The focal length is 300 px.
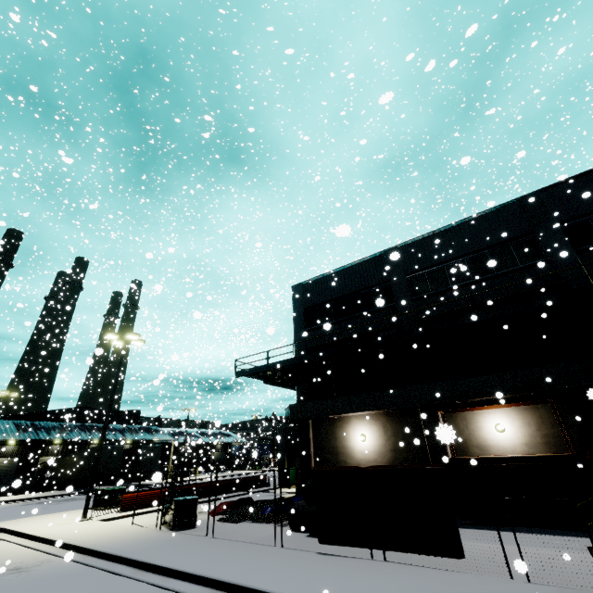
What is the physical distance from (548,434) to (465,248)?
33.4 feet

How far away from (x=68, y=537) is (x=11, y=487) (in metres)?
38.6

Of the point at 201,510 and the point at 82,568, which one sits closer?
the point at 82,568

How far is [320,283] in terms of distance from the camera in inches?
923

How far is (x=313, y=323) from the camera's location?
2253 centimetres

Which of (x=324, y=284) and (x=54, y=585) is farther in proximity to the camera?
(x=324, y=284)

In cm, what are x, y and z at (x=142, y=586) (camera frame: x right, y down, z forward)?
(-394, 742, 758)

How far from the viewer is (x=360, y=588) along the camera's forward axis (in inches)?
245

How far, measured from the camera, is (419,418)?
16.0 metres

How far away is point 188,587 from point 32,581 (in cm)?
502

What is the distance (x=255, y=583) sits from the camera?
666 cm

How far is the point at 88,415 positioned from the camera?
149ft

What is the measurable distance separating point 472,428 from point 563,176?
1314 cm

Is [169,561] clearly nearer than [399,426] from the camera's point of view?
Yes

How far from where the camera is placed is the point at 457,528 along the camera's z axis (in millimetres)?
7328

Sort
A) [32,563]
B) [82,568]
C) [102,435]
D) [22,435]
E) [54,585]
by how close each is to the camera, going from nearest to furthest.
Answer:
[54,585], [82,568], [32,563], [102,435], [22,435]

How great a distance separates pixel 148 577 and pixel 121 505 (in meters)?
11.8

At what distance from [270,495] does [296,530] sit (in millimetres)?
12507

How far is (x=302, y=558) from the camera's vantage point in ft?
26.9

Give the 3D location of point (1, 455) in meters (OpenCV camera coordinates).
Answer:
(-36.61, 19.71, 36.78)

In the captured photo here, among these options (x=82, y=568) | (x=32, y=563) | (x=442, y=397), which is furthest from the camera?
(x=442, y=397)

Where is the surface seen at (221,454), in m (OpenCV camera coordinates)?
(-17.69, 37.46, 70.31)

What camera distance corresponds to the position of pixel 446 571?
6.88m
